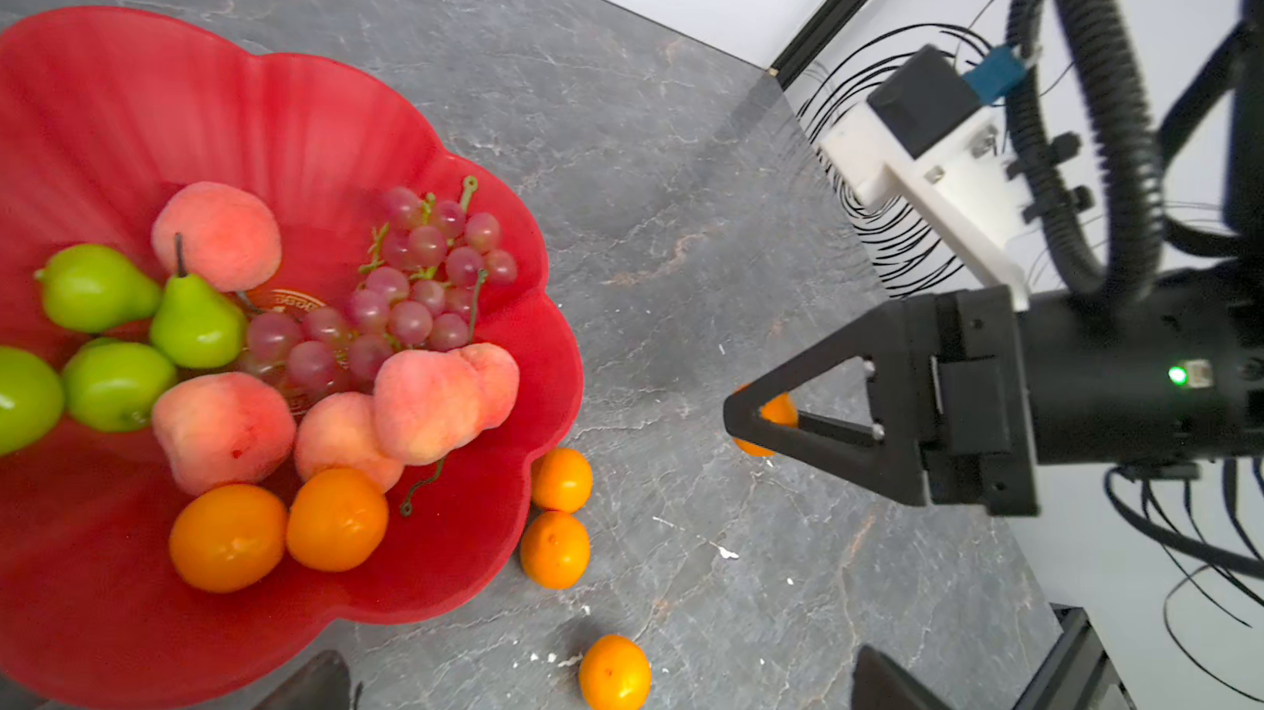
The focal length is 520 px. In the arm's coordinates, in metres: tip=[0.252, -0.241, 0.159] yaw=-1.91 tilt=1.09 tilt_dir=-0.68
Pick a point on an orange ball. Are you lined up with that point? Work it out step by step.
Orange ball: pixel (615, 677)
Where the gripper would land if lowered vertically: (392, 690)
Error right in the image: about 0.088 m
Error up in the image: about 0.004 m
Image right, in the arm's axes = (cos(yaw), sin(yaw)) = (cos(-1.91), sin(-1.91)) = (-0.333, -0.943)
Image up, in the arm's axes = (-sin(yaw), cos(yaw)) = (0.943, -0.333)
Move = error right * image right + error up * image up = 0.088 * (-0.333, -0.943) + 0.004 * (0.943, -0.333) = (-0.026, -0.084) m
Goal = tip + move = (0.252, -0.241) + (-0.026, -0.084) = (0.226, -0.325) m
Length of the move = sqrt((-0.026)^2 + (-0.084)^2) = 0.088 m
Lined up (within 0.02 m)? 0.088 >= 0.02, so no
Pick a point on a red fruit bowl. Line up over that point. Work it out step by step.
Red fruit bowl: pixel (28, 153)
Where the gripper would land if lowered vertically: (392, 690)
Error right in the image: about -0.164 m
Error up in the image: about 0.159 m
Image right, in the arm's axes = (cos(yaw), sin(yaw)) = (cos(-1.91), sin(-1.91)) = (-0.333, -0.943)
Image up, in the arm's axes = (-sin(yaw), cos(yaw)) = (0.943, -0.333)
Move = error right * image right + error up * image up = -0.164 * (-0.333, -0.943) + 0.159 * (0.943, -0.333) = (0.205, 0.102) m
Goal = tip + move = (0.252, -0.241) + (0.205, 0.102) = (0.457, -0.139) m
Length of the move = sqrt(0.205^2 + 0.102^2) = 0.229 m
Lined up before the move (within 0.02 m)? 0.229 >= 0.02, so no
